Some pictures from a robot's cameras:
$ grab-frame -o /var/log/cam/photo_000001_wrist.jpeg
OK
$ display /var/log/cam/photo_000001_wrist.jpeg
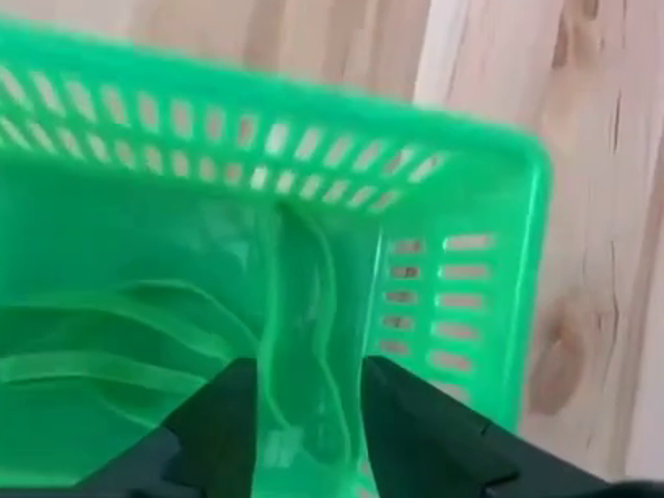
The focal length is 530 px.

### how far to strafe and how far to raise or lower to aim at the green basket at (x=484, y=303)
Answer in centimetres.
3.7 to the right; 1.4 up

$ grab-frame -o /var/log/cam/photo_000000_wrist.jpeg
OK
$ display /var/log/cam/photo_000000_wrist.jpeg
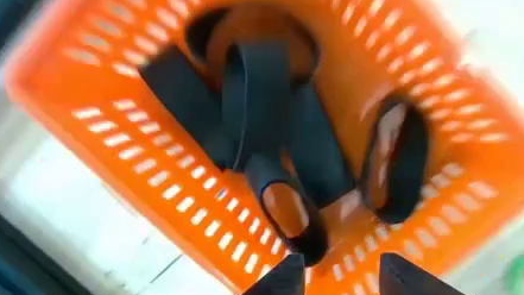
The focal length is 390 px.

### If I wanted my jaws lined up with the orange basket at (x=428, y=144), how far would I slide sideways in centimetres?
3.9 to the right

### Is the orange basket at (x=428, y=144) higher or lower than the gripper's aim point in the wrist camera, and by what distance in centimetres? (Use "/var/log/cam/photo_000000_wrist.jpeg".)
2.4 up

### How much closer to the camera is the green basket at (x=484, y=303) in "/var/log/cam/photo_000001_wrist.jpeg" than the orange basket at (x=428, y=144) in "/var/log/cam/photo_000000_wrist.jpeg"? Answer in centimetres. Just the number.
4.8

